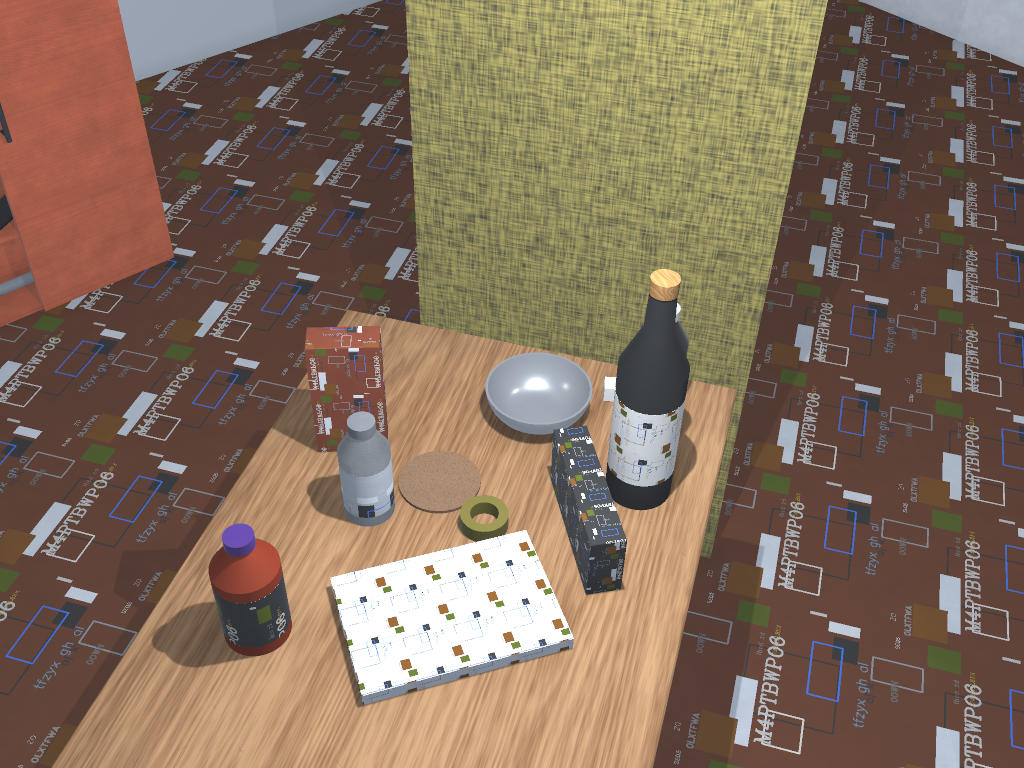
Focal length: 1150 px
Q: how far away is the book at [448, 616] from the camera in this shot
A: Around 4 feet.
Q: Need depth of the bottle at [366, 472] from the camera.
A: Its depth is about 4 feet.
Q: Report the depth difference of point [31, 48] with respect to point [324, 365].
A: Point [31, 48] is 3 feet farther back.
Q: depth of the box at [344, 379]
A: It's about 4 feet away.
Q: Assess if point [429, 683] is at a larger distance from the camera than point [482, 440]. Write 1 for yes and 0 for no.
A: 0
